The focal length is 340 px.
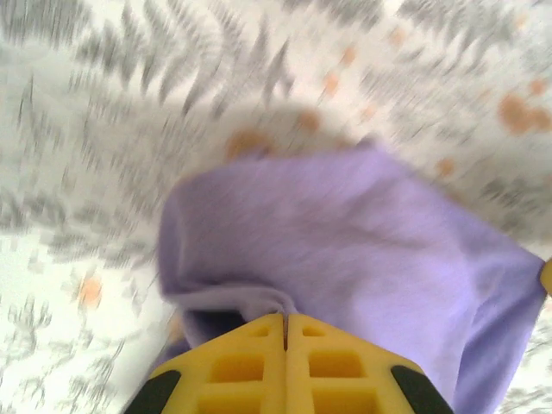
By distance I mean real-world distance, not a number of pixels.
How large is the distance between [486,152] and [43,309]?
0.386 m

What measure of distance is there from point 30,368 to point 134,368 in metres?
0.055

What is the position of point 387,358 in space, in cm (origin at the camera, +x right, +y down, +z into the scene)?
(2.2, 3.0, 6.7)

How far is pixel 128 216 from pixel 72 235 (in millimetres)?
34

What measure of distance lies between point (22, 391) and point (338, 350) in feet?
0.683

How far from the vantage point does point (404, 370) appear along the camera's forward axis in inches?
2.45

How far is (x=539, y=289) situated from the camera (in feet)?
0.646

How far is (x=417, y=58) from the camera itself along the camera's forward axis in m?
0.322

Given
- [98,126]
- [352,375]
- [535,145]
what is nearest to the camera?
[352,375]

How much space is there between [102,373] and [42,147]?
0.145 metres

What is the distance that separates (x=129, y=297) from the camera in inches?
8.33

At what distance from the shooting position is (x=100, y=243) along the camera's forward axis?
21.2cm

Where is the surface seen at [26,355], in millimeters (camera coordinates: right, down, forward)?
(-145, 85, 190)

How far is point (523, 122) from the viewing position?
35.3 centimetres

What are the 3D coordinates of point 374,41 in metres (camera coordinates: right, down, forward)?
(0.089, -0.153, 0.309)

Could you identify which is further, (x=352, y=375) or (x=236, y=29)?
(x=236, y=29)

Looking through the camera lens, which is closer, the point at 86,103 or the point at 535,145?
the point at 86,103

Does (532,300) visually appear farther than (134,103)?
No

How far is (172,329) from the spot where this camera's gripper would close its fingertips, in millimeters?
148

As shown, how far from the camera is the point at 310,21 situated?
290 millimetres

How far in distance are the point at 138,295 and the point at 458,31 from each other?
0.389 metres

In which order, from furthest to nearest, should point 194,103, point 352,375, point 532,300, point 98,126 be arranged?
point 194,103, point 98,126, point 532,300, point 352,375

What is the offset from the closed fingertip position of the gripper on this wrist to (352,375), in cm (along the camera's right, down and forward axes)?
(1.4, 0.1, -2.3)

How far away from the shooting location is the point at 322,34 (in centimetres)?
29.2

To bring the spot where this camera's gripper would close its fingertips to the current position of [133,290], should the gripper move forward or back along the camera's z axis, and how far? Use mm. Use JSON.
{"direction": "forward", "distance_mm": 119}

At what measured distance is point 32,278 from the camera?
0.198 meters

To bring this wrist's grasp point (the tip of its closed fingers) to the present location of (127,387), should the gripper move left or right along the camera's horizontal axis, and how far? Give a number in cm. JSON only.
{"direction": "left", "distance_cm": 9.4}
